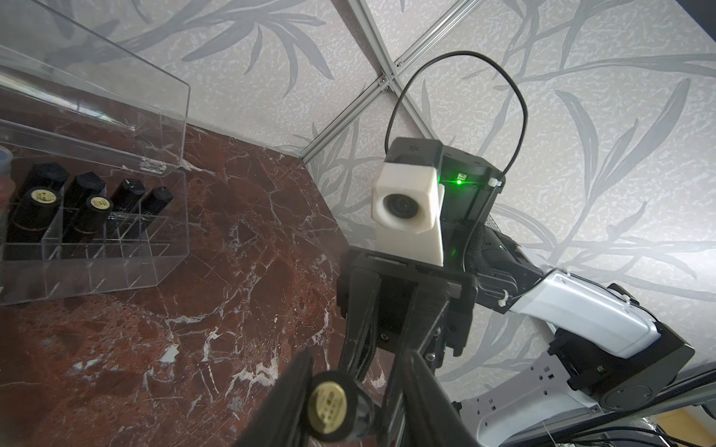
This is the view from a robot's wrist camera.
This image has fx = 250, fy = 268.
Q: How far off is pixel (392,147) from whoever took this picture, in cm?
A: 15.0 centimetres
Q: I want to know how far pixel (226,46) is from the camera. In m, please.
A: 0.464 metres
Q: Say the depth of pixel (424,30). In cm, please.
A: 72.3 centimetres
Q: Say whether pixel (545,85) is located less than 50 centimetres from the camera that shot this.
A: no
